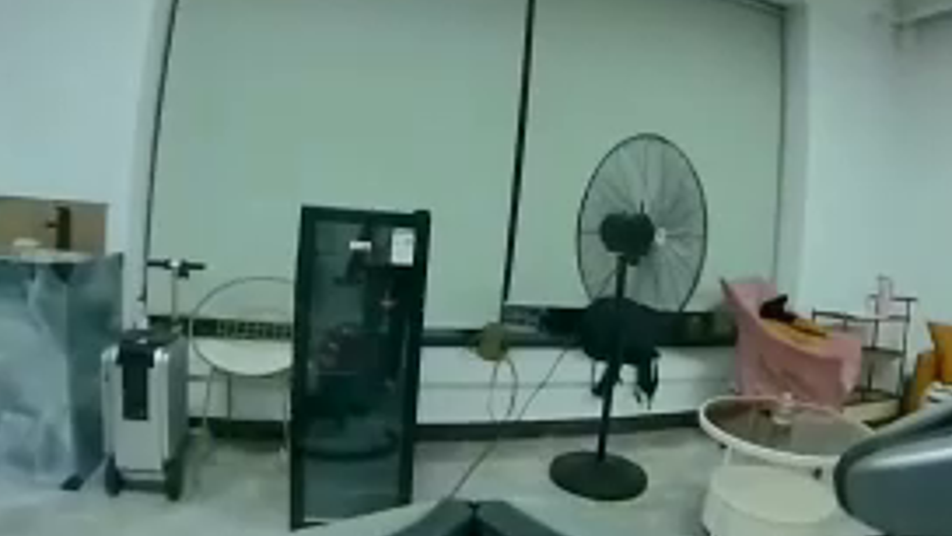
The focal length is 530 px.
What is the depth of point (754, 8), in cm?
301.4
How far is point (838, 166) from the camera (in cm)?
296.3
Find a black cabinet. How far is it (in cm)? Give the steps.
Pixel: (362, 355)
Edge pixels: (292, 365), (418, 373)
Span in pixels = sqrt((418 - 292)^2 + (373 - 365)^2) = 126 px
Physical span: about 38.0 cm
Distance = focal length * physical span / span in pixels = 530 * 38.0 / 126 = 159.8 cm
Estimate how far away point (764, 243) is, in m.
3.10
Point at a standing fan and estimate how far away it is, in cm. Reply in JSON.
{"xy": [635, 236], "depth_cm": 205.5}
